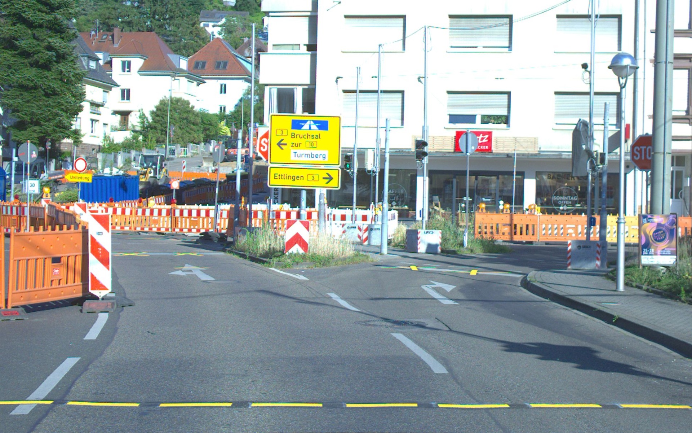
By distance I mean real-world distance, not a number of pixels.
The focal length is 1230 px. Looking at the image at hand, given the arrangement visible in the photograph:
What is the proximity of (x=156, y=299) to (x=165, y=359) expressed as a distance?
22.5 ft

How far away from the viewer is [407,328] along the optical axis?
47.7 ft

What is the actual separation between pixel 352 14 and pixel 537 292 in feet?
99.3

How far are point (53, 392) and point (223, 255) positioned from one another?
21.4 metres

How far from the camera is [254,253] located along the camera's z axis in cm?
2994

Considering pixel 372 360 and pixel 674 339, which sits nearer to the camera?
pixel 372 360

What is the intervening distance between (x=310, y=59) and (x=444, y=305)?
33.7 meters

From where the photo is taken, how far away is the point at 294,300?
18447 mm

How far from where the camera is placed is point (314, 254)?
26.9m

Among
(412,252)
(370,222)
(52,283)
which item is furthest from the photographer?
(370,222)

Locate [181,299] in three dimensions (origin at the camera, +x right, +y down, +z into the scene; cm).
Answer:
(-242, 130, 1842)

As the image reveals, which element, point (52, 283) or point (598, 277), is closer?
point (52, 283)

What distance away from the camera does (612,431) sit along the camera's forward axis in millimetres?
8136

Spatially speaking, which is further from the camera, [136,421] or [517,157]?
[517,157]

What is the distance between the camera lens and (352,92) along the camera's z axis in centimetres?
4969

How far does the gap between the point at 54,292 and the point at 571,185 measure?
120 ft

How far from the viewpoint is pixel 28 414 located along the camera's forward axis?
28.4ft

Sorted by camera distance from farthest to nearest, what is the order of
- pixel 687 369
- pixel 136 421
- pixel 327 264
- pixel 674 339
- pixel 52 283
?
pixel 327 264 → pixel 52 283 → pixel 674 339 → pixel 687 369 → pixel 136 421

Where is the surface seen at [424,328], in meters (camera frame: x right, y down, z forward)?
(0.95, 1.37, 14.56)

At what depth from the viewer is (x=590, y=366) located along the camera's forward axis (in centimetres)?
1153

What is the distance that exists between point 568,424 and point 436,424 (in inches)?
36.9

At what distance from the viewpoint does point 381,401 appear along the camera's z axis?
366 inches

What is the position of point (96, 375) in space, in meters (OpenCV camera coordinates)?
(-2.09, 1.37, 10.44)
